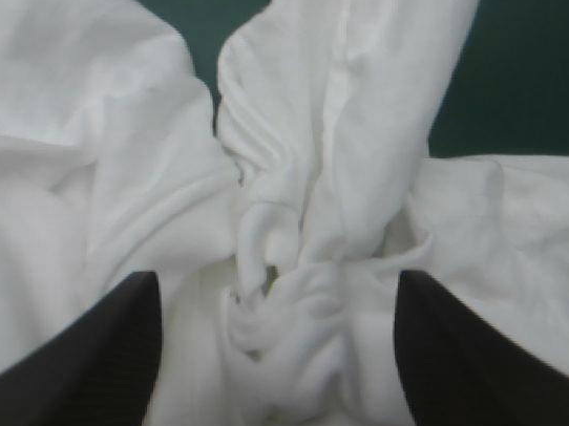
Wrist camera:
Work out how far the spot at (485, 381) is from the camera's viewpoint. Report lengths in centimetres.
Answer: It's roughly 7.7 centimetres from the lens.
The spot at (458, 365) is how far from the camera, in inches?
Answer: It's about 3.4 inches away.
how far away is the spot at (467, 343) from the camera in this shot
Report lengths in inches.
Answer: I'd say 3.5 inches.
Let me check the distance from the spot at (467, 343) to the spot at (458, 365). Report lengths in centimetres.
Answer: It comes to 0.4 centimetres.
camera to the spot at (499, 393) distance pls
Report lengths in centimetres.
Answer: Roughly 7.3 centimetres from the viewpoint.
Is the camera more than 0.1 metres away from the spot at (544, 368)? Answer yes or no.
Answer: No
